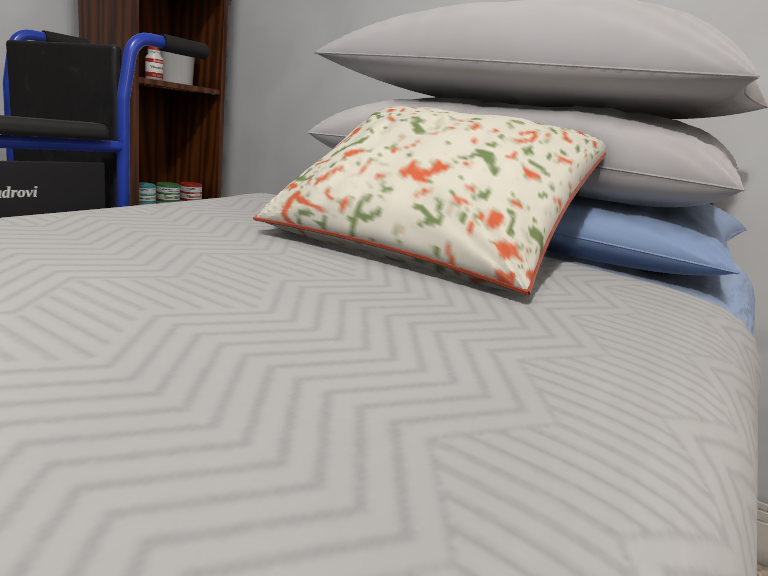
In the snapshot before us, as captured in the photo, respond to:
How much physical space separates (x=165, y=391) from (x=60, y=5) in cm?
178.2

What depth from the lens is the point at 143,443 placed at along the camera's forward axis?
286mm

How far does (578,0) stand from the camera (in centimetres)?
79.4

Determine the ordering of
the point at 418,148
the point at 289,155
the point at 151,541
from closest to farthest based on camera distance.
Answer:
1. the point at 151,541
2. the point at 418,148
3. the point at 289,155

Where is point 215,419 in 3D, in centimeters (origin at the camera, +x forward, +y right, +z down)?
(31.3, -9.6, 7.5)

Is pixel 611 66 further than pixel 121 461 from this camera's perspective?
Yes

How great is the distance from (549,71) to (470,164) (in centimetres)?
22.9

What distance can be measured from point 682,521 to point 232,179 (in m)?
1.836

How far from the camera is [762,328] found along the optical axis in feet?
3.720

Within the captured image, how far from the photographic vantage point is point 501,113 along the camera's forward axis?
83.1 cm

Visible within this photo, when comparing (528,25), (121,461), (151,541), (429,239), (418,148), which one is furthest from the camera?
(528,25)

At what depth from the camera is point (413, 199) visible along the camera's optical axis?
0.647 meters

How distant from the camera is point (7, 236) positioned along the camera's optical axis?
2.025 feet

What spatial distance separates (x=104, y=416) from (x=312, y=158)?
58.22 inches

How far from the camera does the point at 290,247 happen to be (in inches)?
27.43

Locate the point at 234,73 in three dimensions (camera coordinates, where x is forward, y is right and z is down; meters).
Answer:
(1.825, -0.496, -0.711)

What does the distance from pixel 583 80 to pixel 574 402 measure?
21.26 inches

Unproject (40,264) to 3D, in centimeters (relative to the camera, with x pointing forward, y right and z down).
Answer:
(53.8, -33.6, -2.3)

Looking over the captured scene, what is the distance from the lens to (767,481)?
3.856 ft

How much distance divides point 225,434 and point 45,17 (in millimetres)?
1812

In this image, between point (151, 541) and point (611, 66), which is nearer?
point (151, 541)

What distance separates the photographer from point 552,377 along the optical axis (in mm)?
411

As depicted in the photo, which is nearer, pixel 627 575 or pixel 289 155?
pixel 627 575
